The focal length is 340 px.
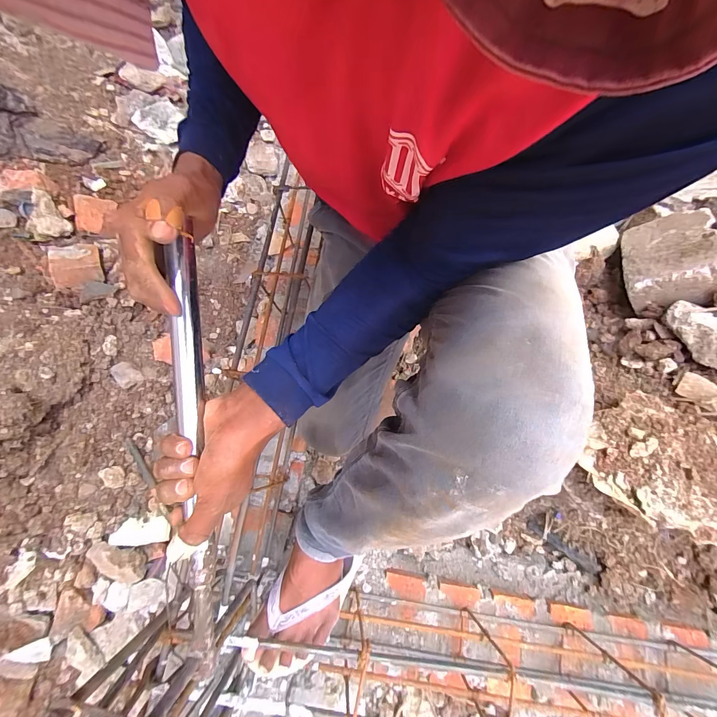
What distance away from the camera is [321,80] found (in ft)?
0.70

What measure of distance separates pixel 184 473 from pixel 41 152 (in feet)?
2.87

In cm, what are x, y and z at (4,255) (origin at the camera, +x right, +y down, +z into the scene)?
(-64.6, -18.7, 62.7)

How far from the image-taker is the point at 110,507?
0.60m

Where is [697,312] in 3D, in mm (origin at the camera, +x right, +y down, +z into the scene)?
(491, -67, 497)

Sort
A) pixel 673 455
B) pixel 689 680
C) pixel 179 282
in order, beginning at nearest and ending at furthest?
pixel 179 282 → pixel 673 455 → pixel 689 680

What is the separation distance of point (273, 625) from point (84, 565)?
0.38 metres

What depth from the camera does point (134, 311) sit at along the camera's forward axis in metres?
0.67

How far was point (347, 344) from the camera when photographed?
1.090 feet

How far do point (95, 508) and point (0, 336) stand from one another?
0.32m

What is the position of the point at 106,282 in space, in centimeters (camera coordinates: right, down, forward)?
(-47.4, -14.4, 64.7)

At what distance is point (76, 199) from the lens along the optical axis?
2.344 ft

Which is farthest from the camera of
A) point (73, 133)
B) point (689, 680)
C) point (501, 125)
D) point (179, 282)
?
point (73, 133)

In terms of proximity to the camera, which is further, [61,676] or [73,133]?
[73,133]

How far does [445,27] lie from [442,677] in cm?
79.8

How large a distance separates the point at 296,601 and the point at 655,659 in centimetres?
61.7

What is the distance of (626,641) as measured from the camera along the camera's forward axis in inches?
22.98

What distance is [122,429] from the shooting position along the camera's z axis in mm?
628

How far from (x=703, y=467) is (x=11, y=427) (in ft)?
3.16

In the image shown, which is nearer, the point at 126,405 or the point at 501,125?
the point at 501,125

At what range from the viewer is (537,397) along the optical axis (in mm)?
182

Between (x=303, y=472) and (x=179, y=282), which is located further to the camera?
(x=303, y=472)

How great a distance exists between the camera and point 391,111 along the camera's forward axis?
196mm
